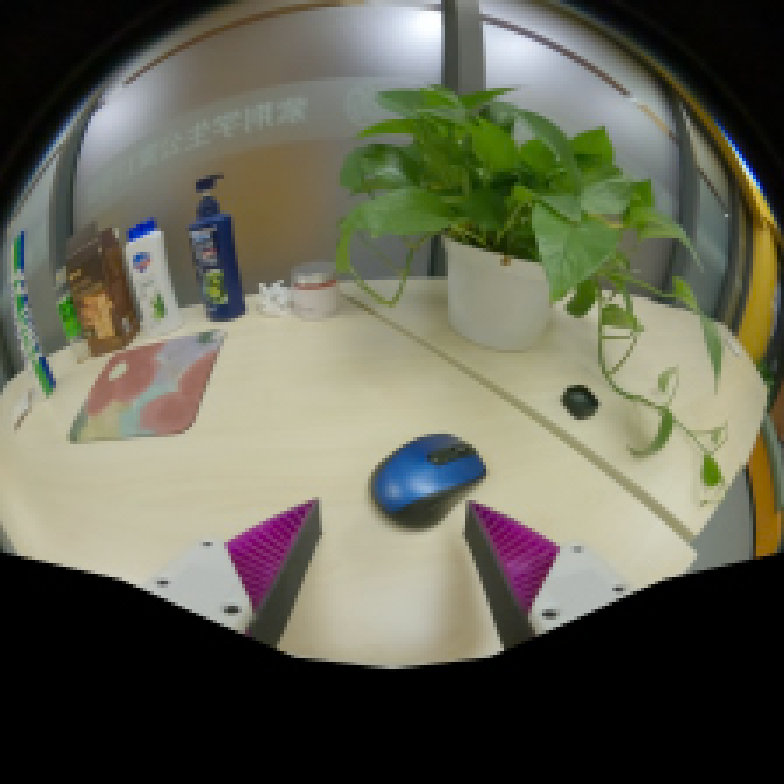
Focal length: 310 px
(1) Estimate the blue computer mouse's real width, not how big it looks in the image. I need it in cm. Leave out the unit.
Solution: 5.2
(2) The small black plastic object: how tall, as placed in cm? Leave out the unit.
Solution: 2.1
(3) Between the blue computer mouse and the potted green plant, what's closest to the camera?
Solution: blue computer mouse
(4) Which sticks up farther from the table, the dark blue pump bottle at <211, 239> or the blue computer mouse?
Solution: dark blue pump bottle
